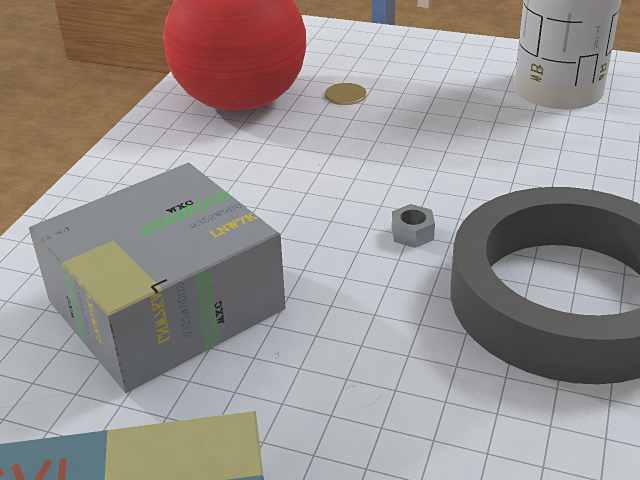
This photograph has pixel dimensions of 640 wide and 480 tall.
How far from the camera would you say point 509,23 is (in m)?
2.826

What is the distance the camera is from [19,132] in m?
2.357

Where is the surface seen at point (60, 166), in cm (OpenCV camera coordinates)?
(-64.8, -18.4, 221.5)

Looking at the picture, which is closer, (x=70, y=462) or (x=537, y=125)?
(x=70, y=462)

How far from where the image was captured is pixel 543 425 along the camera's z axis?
332mm

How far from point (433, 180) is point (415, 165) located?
17 mm

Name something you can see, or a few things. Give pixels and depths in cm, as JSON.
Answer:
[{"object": "nut", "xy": [413, 225], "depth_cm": 41.7}]

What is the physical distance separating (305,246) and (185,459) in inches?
6.52

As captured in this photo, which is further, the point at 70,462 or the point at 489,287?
the point at 489,287

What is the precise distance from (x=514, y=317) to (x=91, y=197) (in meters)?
0.233

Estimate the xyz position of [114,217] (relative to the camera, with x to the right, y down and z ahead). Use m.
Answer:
(-0.086, -0.009, 0.373)

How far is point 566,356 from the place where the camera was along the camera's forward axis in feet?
1.119

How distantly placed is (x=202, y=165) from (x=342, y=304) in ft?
0.454

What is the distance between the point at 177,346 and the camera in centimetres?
35.5

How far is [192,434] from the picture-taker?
0.283 meters

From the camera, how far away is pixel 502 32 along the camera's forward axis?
277.3cm

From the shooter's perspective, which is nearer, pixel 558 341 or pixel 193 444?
pixel 193 444

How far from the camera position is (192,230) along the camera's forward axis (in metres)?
0.364
